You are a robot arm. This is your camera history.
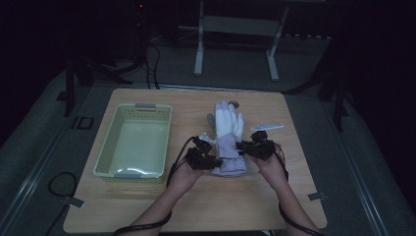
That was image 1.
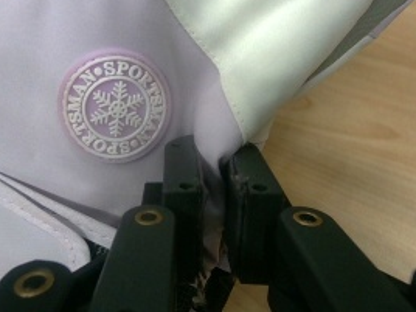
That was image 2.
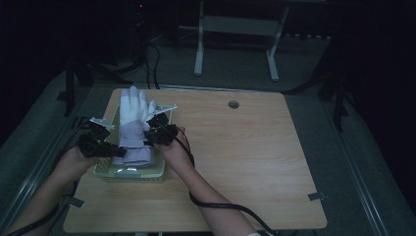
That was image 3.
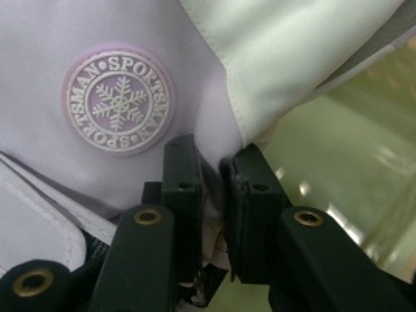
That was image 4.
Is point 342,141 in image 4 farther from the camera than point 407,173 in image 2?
yes

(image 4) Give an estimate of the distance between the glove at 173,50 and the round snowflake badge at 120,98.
1.9cm

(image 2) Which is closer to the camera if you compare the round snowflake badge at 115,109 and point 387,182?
the round snowflake badge at 115,109

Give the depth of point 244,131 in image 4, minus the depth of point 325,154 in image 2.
-10.7cm

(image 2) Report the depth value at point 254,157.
9.4cm

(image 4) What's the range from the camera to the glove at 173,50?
9.1cm

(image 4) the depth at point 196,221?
7.8cm

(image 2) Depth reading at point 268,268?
8.2cm

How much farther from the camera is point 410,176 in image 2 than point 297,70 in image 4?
10.0cm

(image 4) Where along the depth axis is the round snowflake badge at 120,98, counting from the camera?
8.9cm

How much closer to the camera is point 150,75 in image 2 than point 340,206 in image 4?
13.0cm

